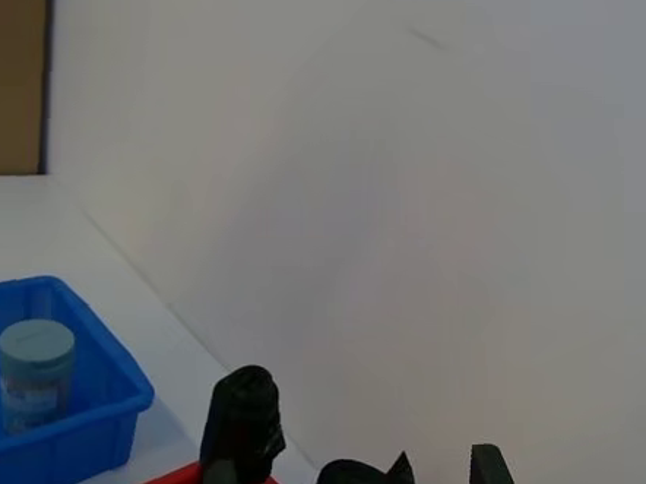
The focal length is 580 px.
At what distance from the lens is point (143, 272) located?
26.90 inches

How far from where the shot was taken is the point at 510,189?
337mm

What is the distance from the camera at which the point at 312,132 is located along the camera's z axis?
454 millimetres

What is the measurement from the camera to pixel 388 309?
16.29 inches

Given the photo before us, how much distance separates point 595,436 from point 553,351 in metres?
0.052

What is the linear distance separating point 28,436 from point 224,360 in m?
0.232

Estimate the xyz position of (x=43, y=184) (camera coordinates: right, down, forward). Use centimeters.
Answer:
(-39.3, -7.9, 82.5)

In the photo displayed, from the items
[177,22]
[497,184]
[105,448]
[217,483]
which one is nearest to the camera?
[217,483]

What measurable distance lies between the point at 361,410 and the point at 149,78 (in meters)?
0.411

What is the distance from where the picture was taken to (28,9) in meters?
0.751

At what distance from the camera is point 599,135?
0.299 metres

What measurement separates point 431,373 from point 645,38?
0.234 metres

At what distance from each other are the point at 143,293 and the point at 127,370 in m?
0.233

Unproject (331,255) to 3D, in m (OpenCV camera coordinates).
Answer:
(0.006, 0.011, 0.452)

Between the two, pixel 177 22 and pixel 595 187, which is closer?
pixel 595 187

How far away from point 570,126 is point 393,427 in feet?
0.794

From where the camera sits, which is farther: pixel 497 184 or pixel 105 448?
pixel 105 448

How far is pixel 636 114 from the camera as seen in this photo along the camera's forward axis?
28.6cm

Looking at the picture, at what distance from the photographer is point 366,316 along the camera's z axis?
430mm

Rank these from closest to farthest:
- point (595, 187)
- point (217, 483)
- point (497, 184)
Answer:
point (217, 483)
point (595, 187)
point (497, 184)

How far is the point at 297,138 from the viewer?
466 millimetres

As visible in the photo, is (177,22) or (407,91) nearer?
(407,91)

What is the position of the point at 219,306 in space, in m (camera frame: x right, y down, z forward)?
(-0.102, 0.065, 0.572)
